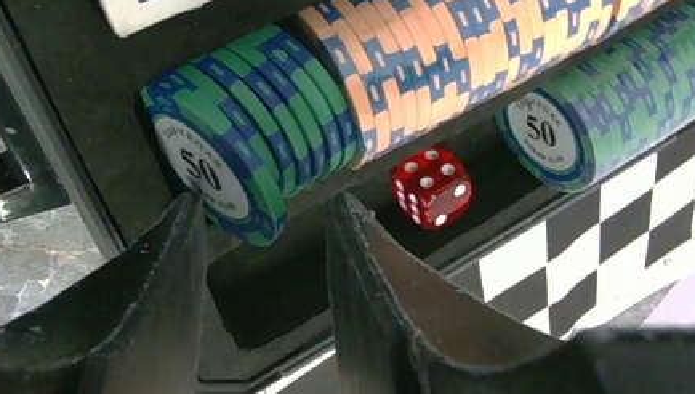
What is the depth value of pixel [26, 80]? 11.2 cm.
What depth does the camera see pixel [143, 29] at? 11.9 cm.
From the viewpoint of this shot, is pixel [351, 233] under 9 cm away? No.
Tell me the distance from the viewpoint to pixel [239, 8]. 12.7 cm.
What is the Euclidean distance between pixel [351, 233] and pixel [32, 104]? 6.0 cm.
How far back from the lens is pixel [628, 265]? 41.2 cm.
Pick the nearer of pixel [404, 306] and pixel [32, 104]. Pixel [404, 306].
